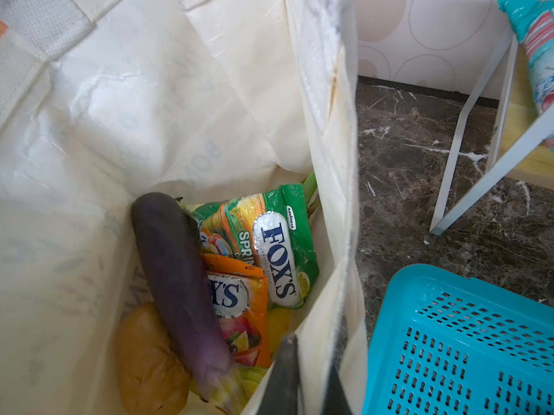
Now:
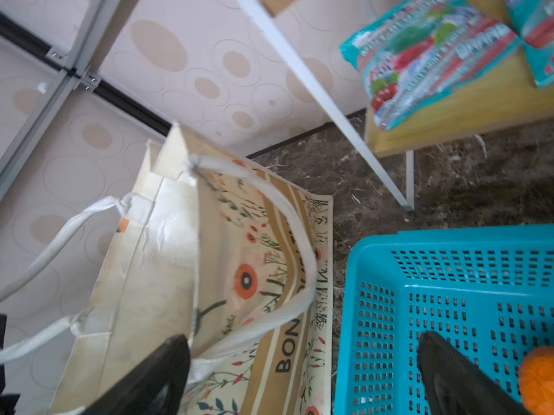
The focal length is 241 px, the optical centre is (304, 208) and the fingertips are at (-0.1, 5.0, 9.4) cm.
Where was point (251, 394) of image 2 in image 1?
out of view
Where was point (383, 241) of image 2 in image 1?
[443, 280]
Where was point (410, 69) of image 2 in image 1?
out of view
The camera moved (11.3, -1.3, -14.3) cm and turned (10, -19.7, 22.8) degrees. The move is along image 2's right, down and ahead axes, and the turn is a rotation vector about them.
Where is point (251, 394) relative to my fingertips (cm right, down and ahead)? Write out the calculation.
Match in image 1: out of view, so can't triangulate
Depth by eye ≈ 25.2 cm
Right of the camera ≈ -5.6 cm
Down from the camera ≈ 18.3 cm
Offset = (right, down, depth) − fingertips = (-5.6, 18.3, 25.2) − (-0.1, 5.0, 9.4) = (-5.5, 13.3, 15.8) cm
Is that point where the fingertips would close? no
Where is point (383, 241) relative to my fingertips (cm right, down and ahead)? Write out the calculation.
Match in image 1: (443, 280)
Lens distortion: small
Without the rotation = (443, 280) rotated by (-10, 19.7, -22.8) degrees = (641, 255)
Parallax in x = 641 − 383 = 258 px
Pixels from centre = 641 − 304 = 337 px
Depth = (focal length × move right − pixels from centre × move ahead) / parallax = (241 × 11.3 − 337 × (-14.3)) / 258 = (2723.3 − (-4819.1)) / 258 = 7542.4 / 258 = 29.2 cm
Right of the camera ≈ 9.6 cm
Down from the camera ≈ 3.8 cm
Offset = (right, down, depth) − fingertips = (9.6, 3.8, 29.2) − (-0.1, 5.0, 9.4) = (9.7, -1.2, 19.8) cm
Is that point where the fingertips would close? no
